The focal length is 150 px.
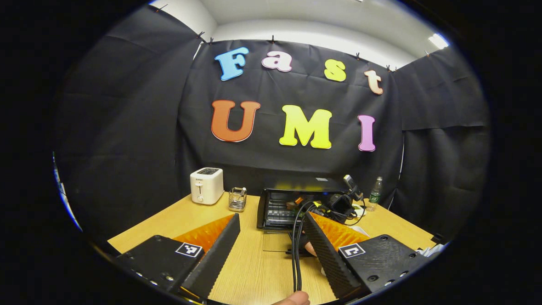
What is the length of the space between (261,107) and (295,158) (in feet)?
1.420

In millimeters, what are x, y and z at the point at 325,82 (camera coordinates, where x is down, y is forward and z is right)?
(-590, 926, 403)

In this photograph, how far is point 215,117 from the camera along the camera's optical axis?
895mm

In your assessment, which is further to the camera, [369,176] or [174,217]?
[369,176]

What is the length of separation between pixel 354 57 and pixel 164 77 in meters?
1.517

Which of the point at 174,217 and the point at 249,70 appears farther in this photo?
the point at 249,70

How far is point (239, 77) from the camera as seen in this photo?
0.916 m

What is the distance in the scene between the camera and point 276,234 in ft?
1.503

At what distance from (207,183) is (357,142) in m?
0.959

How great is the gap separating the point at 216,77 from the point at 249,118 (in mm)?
468

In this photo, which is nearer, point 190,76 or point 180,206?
point 180,206

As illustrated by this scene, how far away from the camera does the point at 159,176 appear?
70.3 cm

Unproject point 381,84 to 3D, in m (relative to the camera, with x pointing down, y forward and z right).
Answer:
(-0.690, 0.891, 0.987)

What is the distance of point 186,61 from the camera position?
0.720 metres

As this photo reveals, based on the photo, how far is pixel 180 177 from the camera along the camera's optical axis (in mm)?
881

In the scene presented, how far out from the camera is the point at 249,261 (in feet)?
0.993

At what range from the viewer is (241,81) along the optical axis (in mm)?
918
